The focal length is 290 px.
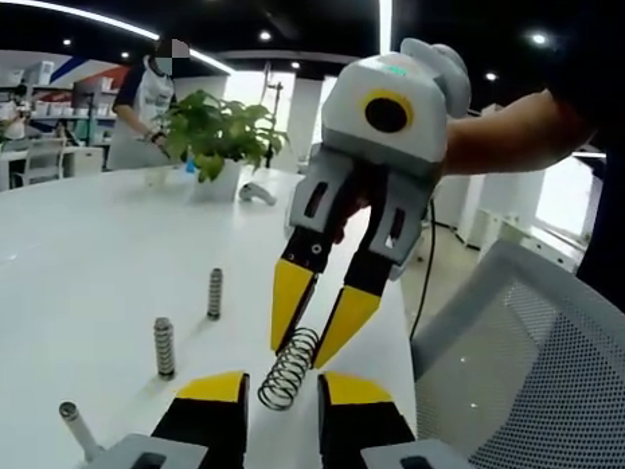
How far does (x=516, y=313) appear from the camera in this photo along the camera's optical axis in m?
0.219

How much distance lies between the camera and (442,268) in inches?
125.65

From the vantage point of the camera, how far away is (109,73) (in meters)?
3.639

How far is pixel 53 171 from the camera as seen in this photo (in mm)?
1867

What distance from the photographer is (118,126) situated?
119.9 cm

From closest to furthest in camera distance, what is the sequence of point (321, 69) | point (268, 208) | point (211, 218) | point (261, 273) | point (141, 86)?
point (261, 273), point (211, 218), point (268, 208), point (141, 86), point (321, 69)

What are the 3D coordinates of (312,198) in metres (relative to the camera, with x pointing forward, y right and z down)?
(0.170, 0.000, -0.022)

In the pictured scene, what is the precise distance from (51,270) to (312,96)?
5.490m

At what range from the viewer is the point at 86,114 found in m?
2.866

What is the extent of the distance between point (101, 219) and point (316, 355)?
580mm

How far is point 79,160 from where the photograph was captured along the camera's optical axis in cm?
213.9

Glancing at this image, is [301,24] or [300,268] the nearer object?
[300,268]

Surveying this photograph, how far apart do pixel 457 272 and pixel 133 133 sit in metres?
3.444

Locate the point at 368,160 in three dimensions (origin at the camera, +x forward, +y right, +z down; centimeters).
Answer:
(17.5, 3.6, -4.7)

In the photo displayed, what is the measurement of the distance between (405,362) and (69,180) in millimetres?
1196

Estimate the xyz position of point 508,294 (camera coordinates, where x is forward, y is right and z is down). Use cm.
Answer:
(24.1, 20.6, 6.1)

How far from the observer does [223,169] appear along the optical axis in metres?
0.782

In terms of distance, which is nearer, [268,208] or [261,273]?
[261,273]

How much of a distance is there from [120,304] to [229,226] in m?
0.357

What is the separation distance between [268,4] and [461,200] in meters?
4.712

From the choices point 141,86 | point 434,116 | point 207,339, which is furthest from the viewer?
point 141,86

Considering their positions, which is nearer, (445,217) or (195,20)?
(195,20)

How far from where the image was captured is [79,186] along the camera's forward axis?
72.3 cm
